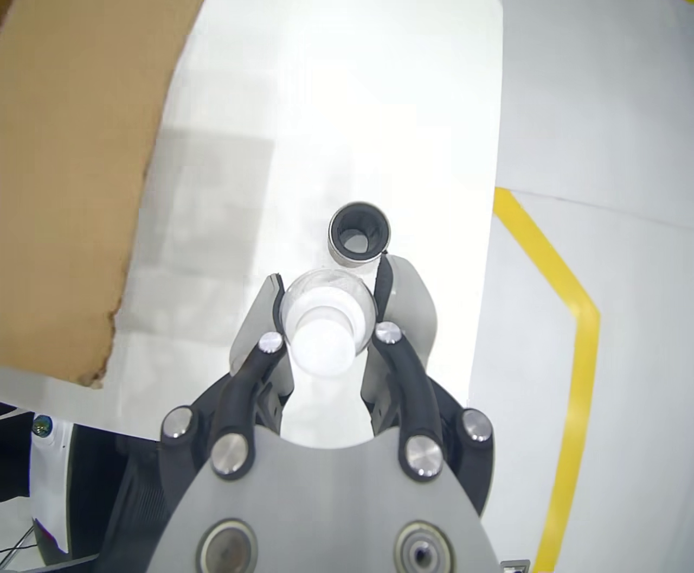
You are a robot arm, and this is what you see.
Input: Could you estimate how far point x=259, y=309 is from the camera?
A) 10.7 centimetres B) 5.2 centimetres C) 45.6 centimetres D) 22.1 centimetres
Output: A)
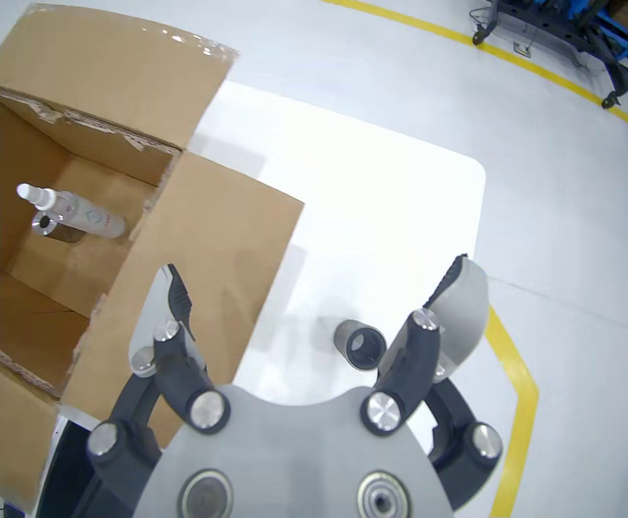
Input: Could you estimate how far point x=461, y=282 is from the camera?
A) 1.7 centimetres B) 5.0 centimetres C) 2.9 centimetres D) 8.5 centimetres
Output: D)
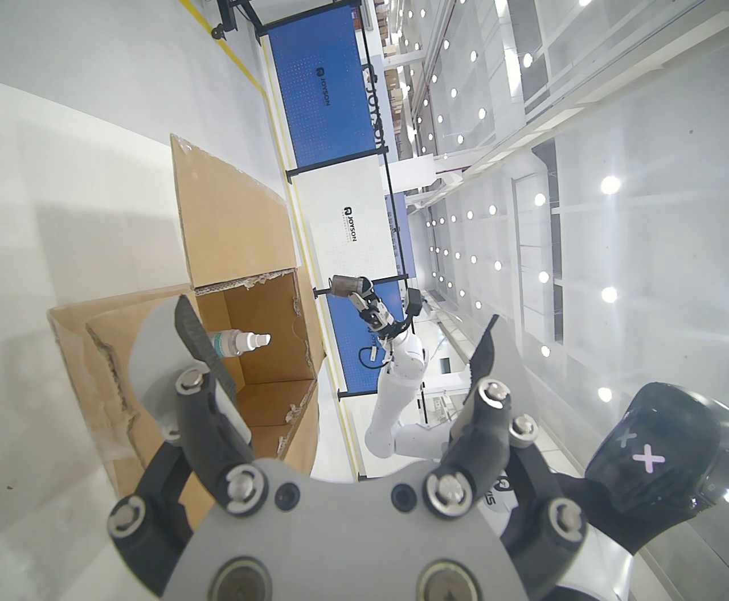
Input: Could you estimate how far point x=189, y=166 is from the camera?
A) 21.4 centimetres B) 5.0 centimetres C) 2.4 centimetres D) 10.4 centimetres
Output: A)
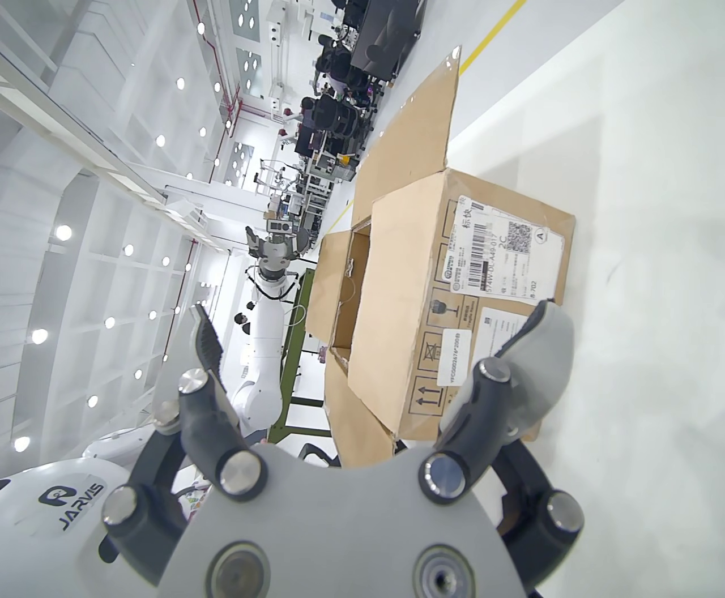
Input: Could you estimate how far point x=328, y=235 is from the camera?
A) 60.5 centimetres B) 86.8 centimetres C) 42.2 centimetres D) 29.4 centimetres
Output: A)
